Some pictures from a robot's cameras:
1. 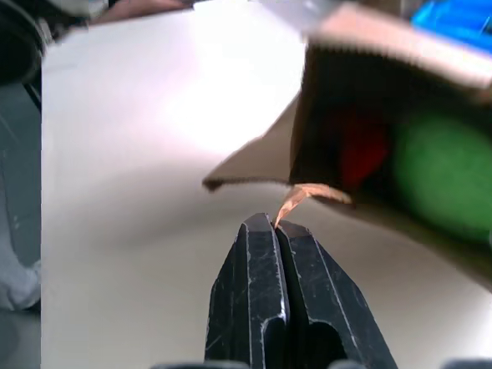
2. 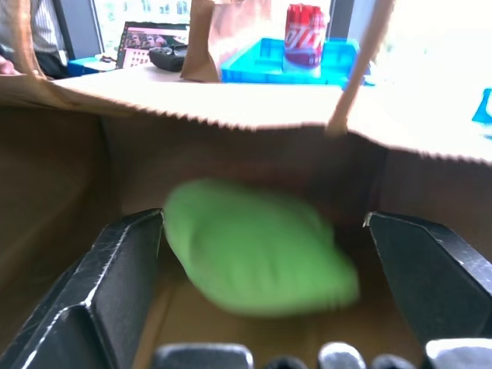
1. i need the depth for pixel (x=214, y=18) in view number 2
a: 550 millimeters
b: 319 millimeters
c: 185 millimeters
a
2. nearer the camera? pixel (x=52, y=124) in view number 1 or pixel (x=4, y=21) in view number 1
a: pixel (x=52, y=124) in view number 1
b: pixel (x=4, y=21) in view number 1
b
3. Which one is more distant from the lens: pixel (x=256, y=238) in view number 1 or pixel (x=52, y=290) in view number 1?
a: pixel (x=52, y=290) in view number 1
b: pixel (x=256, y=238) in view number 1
a
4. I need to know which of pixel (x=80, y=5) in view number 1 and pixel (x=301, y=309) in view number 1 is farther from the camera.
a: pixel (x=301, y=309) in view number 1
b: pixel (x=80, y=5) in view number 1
b
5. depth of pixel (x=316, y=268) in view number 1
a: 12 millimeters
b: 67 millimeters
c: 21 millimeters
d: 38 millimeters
b
